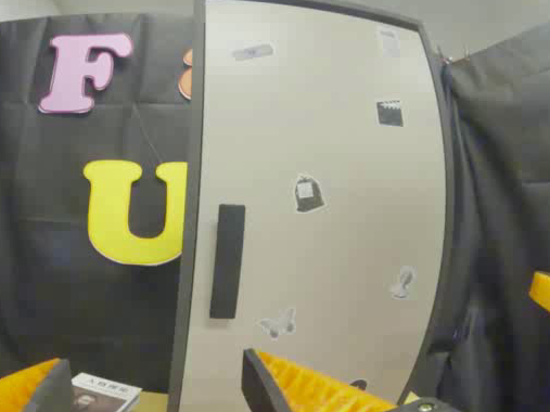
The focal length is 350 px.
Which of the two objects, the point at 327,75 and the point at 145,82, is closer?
the point at 327,75

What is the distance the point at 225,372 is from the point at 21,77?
1113 millimetres

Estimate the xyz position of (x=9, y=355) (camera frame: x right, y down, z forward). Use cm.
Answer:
(-74.0, 54.2, 72.1)

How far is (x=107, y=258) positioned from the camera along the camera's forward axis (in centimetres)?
83.5

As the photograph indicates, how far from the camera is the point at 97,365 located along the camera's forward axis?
2.636 feet

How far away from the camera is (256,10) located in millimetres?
444

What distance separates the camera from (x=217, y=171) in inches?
16.35

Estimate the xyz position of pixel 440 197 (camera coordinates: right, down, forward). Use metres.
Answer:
(0.255, -0.010, 0.481)

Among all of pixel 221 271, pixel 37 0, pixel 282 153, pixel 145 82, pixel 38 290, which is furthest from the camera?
pixel 37 0

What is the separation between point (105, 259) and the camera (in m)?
0.837

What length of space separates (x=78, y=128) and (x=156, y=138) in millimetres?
243

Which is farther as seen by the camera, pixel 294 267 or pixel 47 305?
pixel 47 305

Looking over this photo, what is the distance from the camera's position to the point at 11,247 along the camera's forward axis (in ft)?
2.475

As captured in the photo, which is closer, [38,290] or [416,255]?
[416,255]

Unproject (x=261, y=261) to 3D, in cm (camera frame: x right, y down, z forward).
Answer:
(-1.4, 7.6, 41.8)

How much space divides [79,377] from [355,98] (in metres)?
0.907

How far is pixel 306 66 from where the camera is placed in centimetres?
44.6

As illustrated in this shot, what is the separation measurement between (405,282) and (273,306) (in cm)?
19.5

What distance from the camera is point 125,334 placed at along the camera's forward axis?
832 millimetres

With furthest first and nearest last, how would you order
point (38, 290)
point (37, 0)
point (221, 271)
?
point (37, 0)
point (38, 290)
point (221, 271)

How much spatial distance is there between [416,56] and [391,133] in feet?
0.577

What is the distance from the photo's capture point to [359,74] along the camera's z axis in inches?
18.21

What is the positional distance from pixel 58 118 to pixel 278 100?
78.4cm
